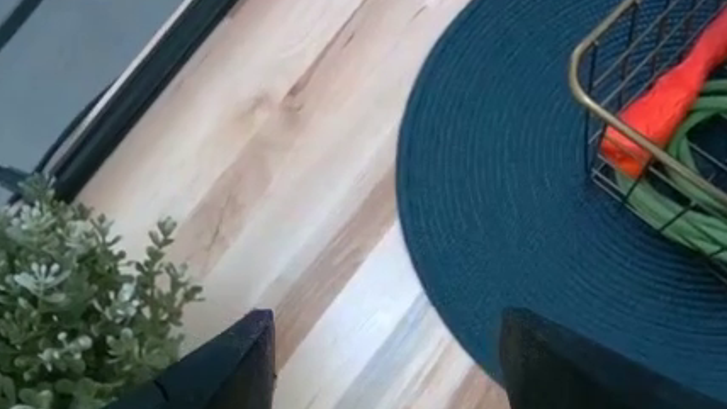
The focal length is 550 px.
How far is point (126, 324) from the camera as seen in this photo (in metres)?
0.247

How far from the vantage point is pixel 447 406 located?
0.338 m

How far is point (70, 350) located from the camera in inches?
8.17

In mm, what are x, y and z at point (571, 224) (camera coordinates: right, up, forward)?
(133, -14, 360)

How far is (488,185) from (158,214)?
247 millimetres

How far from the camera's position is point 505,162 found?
1.254 feet

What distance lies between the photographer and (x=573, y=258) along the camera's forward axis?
13.90 inches

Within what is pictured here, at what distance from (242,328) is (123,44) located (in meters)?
1.710

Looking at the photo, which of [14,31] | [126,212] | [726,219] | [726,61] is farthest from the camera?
[14,31]

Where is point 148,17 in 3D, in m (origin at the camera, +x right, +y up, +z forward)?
(-0.627, 0.543, 1.599)

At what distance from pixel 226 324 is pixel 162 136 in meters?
0.167

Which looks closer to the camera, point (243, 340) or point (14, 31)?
point (243, 340)

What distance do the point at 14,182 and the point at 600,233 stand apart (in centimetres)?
43.1

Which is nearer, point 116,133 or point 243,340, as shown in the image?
point 243,340

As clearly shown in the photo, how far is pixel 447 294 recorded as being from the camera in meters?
0.359

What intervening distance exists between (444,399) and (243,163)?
0.735 feet

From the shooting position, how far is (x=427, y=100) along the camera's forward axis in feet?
1.338

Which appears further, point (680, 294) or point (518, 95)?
point (518, 95)

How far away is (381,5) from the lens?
17.49 inches

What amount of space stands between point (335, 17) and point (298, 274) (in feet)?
0.687

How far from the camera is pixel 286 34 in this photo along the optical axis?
0.451 m

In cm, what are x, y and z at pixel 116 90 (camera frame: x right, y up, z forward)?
(-20.4, 9.4, 44.8)

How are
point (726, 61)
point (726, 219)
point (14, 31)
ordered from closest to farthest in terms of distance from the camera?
point (726, 219)
point (726, 61)
point (14, 31)
